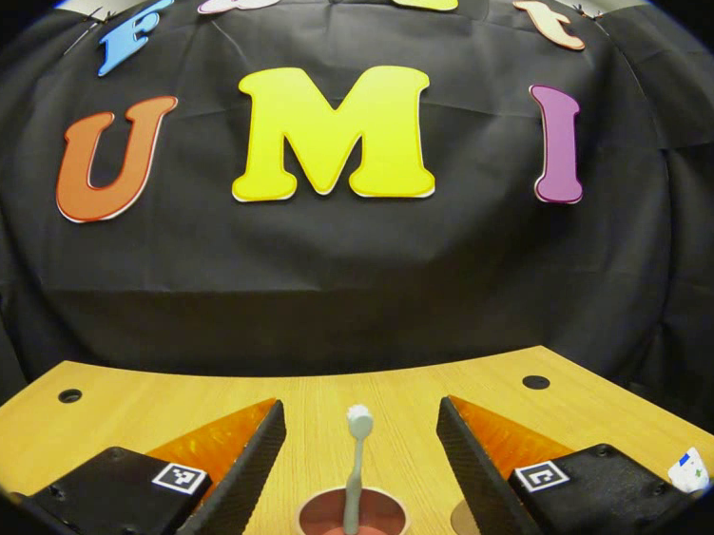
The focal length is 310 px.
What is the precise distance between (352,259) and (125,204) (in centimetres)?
41.8

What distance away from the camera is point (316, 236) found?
0.460 m

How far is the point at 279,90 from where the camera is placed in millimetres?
431

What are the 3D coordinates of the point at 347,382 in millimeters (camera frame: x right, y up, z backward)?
(-16, -211, -460)

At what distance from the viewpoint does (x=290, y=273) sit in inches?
18.01

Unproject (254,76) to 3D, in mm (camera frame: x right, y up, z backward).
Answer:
(-184, 391, -420)

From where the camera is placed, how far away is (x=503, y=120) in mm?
474

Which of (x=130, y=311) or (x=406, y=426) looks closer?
(x=406, y=426)

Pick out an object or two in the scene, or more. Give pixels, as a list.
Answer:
- coaster (465,522)
- white toothbrush (356,471)
- beige cup (379,534)

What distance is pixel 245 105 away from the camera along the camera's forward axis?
430mm

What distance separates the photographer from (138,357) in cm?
43.8

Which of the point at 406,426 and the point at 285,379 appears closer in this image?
the point at 406,426

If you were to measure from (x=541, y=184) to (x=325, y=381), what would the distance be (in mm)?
566

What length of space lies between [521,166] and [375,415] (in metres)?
0.543

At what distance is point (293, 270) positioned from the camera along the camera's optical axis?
45.8cm

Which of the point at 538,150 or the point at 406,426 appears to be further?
the point at 538,150

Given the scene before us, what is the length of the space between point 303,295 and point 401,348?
0.672 feet

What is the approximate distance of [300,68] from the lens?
43.1 centimetres
